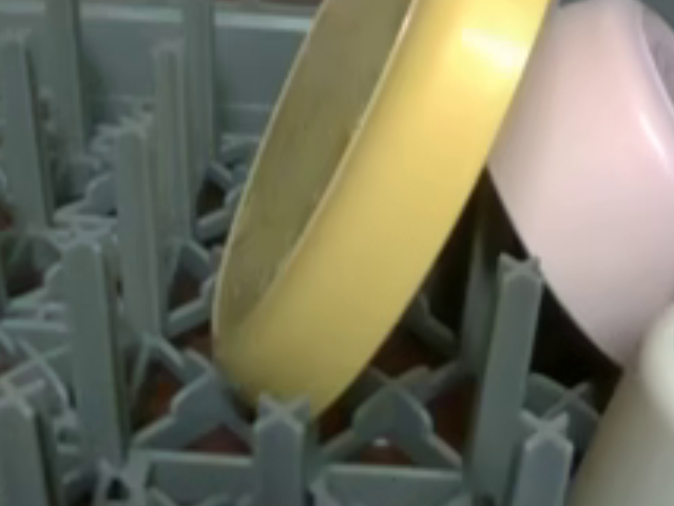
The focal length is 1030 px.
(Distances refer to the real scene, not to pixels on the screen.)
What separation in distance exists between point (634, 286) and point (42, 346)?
0.188 m

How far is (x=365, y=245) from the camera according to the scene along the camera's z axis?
209 mm

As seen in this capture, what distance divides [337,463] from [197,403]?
0.046m

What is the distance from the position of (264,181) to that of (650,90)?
125mm

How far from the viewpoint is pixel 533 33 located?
0.195m

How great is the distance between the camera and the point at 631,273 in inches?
10.77

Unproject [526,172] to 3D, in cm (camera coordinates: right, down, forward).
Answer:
(5.1, -2.2, 27.5)

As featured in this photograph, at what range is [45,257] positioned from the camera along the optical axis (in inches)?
14.97

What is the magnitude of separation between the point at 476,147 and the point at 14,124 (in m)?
0.223

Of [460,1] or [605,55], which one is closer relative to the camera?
[460,1]

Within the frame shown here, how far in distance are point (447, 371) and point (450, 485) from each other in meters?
0.047

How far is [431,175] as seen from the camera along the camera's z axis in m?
0.200

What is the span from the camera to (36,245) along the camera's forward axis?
383 millimetres

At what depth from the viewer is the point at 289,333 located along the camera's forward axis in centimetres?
22.6

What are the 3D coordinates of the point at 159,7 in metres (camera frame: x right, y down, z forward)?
(-0.078, -0.108, 0.446)

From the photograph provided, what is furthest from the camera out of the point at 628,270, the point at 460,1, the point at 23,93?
the point at 23,93

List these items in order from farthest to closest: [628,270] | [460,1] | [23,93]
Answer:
[23,93], [628,270], [460,1]

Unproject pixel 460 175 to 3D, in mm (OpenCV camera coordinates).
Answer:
(24, -15, 199)

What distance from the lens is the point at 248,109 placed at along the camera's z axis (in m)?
0.452

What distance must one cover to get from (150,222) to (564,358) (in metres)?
0.139

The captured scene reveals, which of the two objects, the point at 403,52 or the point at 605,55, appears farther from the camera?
the point at 605,55

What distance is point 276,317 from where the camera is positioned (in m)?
0.228

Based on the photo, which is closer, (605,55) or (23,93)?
(605,55)
